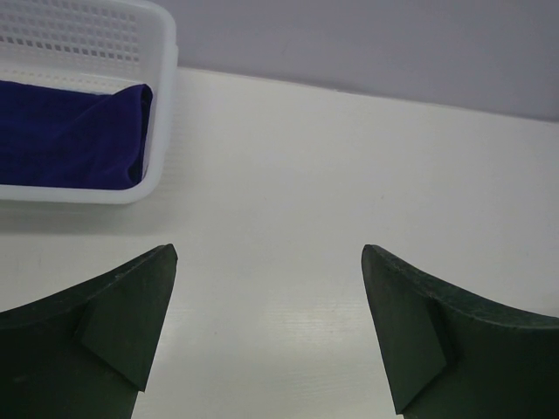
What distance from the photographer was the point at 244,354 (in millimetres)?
390

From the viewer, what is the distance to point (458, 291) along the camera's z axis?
0.298 ft

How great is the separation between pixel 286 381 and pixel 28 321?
1.209 feet

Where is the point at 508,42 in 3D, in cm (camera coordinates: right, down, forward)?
(34.0, -25.8, 50.6)

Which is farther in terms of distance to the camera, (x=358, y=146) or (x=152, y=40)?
(x=358, y=146)

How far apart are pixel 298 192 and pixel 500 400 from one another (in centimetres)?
43.1

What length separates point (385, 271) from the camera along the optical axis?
11.7 cm

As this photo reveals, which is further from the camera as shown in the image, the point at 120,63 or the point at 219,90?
the point at 219,90

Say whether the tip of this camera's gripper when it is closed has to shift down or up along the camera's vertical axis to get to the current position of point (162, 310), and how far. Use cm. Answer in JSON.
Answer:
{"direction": "down", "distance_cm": 2.1}

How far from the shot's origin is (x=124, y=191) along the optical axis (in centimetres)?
31.9

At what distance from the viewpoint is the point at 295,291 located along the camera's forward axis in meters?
0.43

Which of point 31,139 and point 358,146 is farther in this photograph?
point 358,146

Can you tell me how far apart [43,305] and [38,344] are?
0.064 ft

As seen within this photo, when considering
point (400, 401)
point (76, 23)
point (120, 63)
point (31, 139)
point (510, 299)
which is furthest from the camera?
point (510, 299)

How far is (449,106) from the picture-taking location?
0.64 m

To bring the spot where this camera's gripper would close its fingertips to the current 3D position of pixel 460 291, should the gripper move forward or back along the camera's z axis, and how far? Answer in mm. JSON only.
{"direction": "back", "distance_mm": 57}

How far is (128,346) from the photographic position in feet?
0.34

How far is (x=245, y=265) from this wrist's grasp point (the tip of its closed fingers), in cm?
28.6

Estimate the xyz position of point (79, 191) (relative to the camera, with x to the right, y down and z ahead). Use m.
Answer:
(-0.184, -0.021, 0.308)

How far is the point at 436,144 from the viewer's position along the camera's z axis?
1.949 ft

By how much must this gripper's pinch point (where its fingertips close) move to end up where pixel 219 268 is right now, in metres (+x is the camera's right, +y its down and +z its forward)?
(-0.070, 0.050, 0.269)

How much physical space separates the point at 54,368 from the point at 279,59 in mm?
521

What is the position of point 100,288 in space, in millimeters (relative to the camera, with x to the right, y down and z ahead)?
(-50, 20, 94)

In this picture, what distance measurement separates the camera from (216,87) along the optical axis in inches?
20.35

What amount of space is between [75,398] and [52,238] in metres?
0.37

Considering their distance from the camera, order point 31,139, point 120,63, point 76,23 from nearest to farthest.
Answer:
point 31,139, point 76,23, point 120,63

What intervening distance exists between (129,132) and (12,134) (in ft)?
0.40
